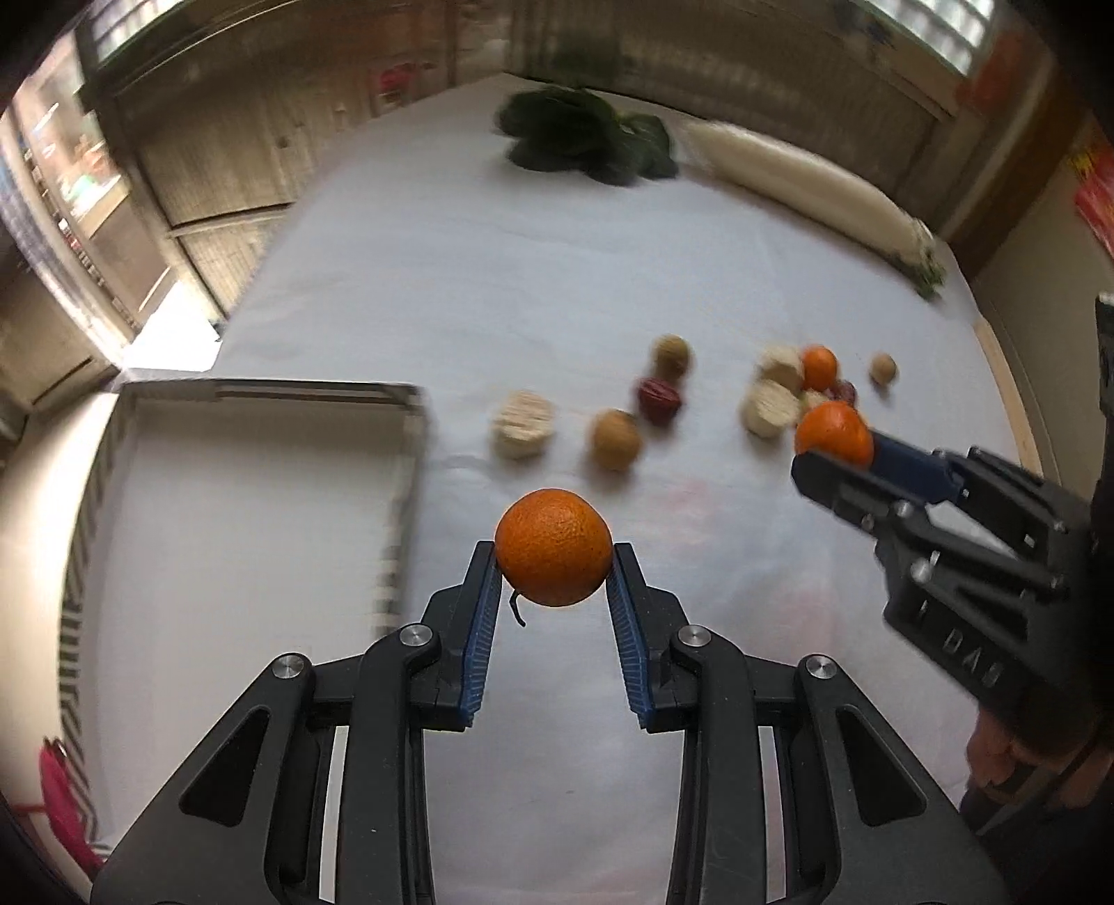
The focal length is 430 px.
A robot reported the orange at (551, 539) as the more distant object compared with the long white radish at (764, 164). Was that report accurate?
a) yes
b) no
b) no
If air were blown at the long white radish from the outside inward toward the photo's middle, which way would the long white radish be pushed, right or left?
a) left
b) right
a) left
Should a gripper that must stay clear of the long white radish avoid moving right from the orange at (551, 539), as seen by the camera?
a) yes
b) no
a) yes
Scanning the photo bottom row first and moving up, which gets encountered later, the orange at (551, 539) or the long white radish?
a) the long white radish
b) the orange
a) the long white radish
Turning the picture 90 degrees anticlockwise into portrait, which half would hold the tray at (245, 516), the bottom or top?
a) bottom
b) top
a) bottom
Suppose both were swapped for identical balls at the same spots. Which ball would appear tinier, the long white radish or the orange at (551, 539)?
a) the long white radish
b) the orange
a) the long white radish
